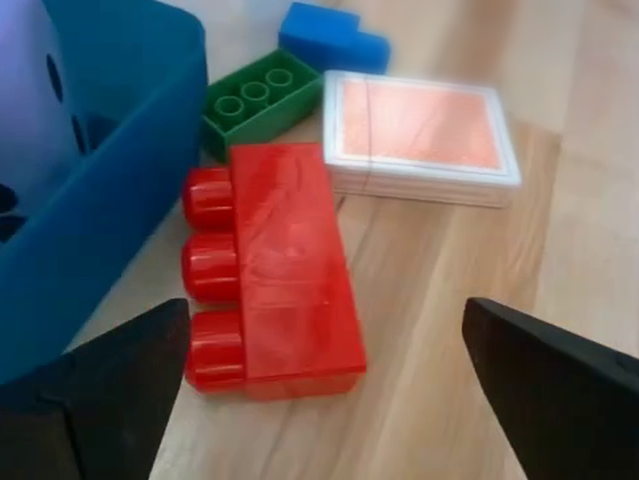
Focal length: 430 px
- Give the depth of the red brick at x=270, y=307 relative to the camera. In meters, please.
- 0.140 meters
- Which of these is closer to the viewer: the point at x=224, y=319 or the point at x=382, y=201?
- the point at x=224, y=319
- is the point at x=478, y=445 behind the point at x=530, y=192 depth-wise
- no
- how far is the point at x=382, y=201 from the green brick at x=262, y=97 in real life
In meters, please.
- 0.075 meters
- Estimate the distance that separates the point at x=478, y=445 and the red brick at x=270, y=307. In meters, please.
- 0.090 meters
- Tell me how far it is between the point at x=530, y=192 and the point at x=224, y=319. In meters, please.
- 0.169 meters
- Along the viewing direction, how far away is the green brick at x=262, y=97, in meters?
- 0.205 meters
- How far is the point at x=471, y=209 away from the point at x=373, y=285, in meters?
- 0.068 meters
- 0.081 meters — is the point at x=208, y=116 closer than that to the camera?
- no
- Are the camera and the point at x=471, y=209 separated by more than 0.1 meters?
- yes
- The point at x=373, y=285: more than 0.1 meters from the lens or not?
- yes
